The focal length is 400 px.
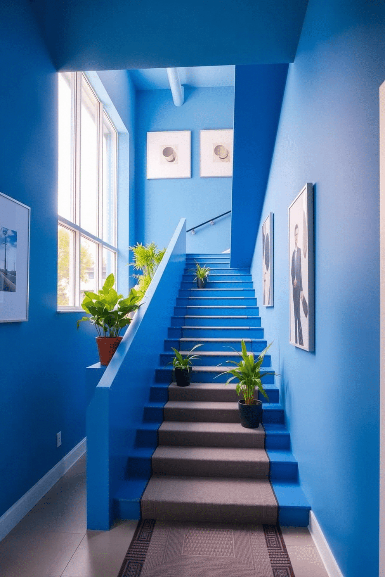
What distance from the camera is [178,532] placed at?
238 centimetres

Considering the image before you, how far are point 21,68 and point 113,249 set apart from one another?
4230mm

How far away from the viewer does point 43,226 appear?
304 centimetres

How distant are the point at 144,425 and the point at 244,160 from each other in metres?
2.90

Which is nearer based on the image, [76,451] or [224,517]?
[224,517]

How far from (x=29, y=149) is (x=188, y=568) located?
9.04 ft

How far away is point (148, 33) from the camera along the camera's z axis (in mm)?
2932

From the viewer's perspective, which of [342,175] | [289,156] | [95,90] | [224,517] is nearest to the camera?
[342,175]

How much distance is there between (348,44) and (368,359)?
4.52 ft

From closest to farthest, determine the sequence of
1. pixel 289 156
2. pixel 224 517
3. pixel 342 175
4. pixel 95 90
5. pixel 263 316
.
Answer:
pixel 342 175
pixel 224 517
pixel 289 156
pixel 263 316
pixel 95 90

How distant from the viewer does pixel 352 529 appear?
1.70 meters

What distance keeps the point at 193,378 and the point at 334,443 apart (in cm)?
198

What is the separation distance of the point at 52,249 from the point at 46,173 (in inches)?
23.3

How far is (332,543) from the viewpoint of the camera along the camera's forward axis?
1.99 meters

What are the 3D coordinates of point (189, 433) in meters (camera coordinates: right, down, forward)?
(-0.03, 1.12, 3.07)

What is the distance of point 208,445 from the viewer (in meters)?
3.06

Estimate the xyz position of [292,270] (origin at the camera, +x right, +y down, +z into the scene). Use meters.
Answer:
(0.72, -0.13, 2.84)

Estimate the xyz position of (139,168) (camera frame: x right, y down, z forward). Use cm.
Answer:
(-105, -240, 792)

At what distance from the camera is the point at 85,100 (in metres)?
5.56

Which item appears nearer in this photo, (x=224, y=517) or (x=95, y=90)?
(x=224, y=517)

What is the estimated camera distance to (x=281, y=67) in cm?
346

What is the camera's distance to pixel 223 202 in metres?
7.81
